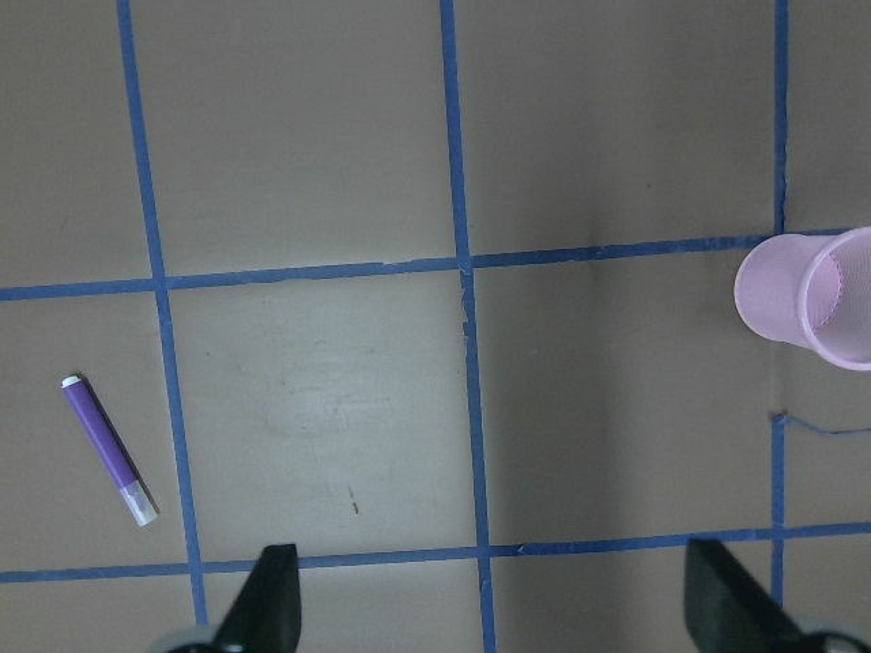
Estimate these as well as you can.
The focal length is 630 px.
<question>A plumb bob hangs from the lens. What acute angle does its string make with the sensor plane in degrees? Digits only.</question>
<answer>82</answer>
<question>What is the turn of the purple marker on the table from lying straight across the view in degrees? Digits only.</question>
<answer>65</answer>
